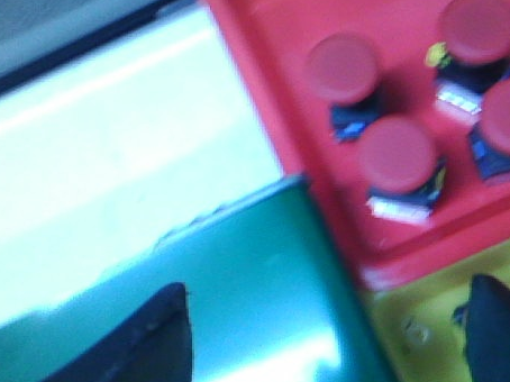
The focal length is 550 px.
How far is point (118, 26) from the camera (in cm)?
38.7
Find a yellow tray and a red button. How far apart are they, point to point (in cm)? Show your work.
Yellow tray: pixel (420, 337), depth ≈ 30.6 cm
Red button: pixel (398, 152), depth ≈ 25.5 cm
Gap in the image plane ≈ 10.2 cm
Depth gap = 30.6 - 25.5 = 5.1 cm
Distance = √(gap in the image plane² + depth gap²) = √(10.2² + 5.1²) = 11.4 cm
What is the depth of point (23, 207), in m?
0.37
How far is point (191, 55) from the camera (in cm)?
37.9
